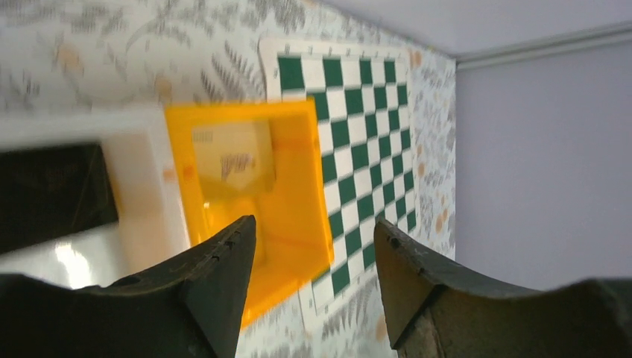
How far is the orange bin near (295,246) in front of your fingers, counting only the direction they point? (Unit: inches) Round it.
Around 2 in to go.
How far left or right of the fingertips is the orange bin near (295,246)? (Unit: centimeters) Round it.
Approximately 2 cm left.
